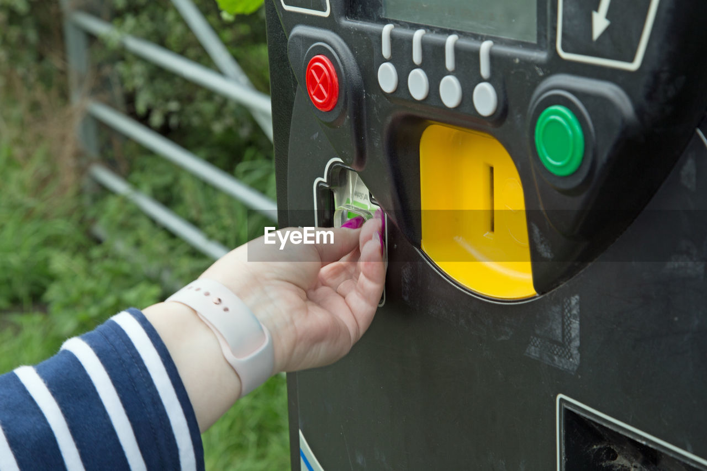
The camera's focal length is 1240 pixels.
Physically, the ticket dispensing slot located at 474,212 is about 3.8 in in length.
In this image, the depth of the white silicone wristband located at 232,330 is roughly 27.0 in.
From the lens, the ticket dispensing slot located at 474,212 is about 26.1 in away.
